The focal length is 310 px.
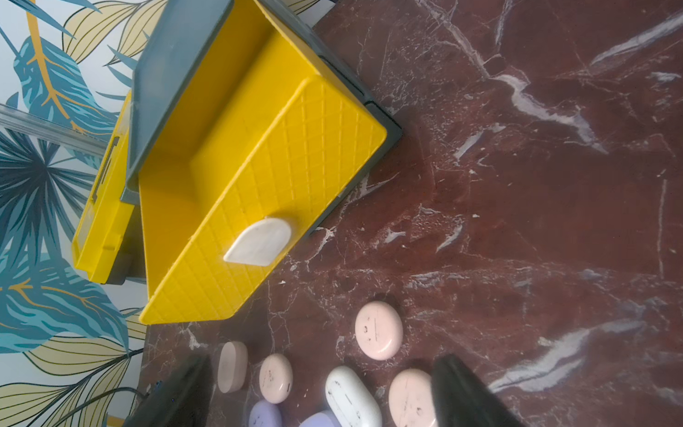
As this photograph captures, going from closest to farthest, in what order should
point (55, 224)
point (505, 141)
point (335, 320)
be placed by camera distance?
point (505, 141), point (335, 320), point (55, 224)

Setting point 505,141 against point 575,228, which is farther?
point 505,141

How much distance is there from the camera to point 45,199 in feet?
2.16

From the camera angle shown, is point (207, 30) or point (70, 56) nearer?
point (207, 30)

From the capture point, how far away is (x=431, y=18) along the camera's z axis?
37.5cm

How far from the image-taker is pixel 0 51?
52.5 cm

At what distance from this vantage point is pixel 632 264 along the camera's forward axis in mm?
225

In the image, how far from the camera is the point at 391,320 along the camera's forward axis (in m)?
0.30

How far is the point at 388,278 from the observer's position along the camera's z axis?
1.104 feet

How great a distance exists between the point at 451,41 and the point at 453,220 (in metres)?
0.19

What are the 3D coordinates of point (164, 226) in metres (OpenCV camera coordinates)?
(-0.154, 0.010, 0.260)

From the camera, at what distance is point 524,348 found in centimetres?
25.1

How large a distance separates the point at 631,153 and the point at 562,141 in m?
0.04

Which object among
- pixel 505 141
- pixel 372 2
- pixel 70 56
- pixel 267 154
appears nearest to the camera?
pixel 267 154

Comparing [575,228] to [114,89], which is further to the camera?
[114,89]

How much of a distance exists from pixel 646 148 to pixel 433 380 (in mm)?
242

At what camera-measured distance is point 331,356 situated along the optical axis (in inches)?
14.19

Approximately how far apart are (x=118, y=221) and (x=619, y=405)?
2.174ft

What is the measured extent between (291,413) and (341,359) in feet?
0.32

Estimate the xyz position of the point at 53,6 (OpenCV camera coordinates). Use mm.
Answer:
(-496, -331, 476)

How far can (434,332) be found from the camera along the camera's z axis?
29.5cm

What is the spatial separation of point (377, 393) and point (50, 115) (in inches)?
34.87

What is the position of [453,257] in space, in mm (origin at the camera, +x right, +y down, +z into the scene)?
(102, 37, 298)
